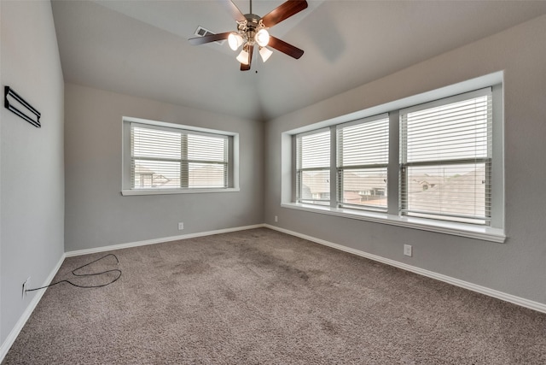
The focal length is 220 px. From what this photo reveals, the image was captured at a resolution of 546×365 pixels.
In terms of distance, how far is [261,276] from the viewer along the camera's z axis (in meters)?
2.63

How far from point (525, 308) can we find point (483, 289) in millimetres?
287

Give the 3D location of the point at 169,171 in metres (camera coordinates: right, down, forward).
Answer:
(-1.99, -0.21, 4.31)

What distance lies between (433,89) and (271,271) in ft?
9.36

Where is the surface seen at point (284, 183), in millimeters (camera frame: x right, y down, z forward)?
(251, 19, 4898)

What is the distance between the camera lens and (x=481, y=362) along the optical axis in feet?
4.58

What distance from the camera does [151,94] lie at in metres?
3.80

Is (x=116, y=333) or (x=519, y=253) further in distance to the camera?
(x=519, y=253)

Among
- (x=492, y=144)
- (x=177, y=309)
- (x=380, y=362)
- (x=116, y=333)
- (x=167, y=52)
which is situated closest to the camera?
(x=380, y=362)

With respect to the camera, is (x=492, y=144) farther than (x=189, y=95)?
No

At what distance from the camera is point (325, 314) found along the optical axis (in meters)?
1.89

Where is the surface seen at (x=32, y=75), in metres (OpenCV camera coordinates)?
(-2.09, -0.93, 1.96)

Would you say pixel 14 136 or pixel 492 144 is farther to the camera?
pixel 492 144

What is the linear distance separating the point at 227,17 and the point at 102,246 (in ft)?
12.3

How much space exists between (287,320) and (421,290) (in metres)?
1.50

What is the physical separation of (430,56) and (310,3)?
1504mm

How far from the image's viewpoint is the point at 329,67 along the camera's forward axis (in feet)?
10.7

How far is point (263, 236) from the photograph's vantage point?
4.45 m

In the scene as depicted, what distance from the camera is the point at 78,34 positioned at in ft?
9.15

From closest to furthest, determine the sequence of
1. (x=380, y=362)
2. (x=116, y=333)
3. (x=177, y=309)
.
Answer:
(x=380, y=362)
(x=116, y=333)
(x=177, y=309)

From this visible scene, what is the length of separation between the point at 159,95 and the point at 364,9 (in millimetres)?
3287

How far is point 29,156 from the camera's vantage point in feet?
6.21

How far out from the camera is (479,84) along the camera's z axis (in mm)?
2404
